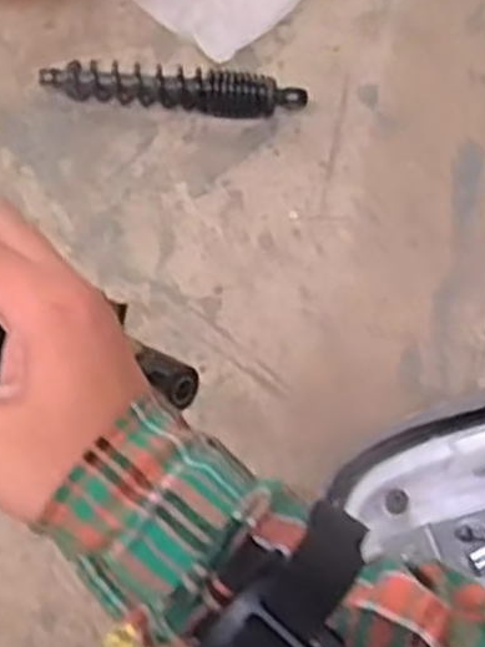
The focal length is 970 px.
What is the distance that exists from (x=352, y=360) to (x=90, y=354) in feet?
2.061

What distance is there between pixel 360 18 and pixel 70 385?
3.045 ft

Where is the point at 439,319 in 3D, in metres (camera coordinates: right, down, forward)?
(0.192, -0.004, 0.950)

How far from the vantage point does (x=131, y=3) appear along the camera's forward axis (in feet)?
3.752

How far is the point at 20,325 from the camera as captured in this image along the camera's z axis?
0.322m

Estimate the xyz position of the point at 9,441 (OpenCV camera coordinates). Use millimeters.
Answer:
(-74, 37, 309)

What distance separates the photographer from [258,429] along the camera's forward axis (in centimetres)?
89.6

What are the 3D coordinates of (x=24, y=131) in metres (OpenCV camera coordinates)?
(-0.242, -0.213, 1.063)

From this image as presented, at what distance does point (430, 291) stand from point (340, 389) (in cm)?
14.3

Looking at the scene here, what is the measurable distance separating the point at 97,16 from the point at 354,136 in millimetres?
345

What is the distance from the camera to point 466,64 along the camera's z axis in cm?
109.7

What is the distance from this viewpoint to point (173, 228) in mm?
1001

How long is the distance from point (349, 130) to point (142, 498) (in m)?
0.805

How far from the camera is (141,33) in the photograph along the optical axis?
111.9 centimetres

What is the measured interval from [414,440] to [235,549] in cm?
56.5

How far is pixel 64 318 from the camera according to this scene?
1.043 feet

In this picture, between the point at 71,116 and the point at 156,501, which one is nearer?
the point at 156,501

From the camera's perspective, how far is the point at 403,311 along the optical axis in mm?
951

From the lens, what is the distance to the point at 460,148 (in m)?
1.044
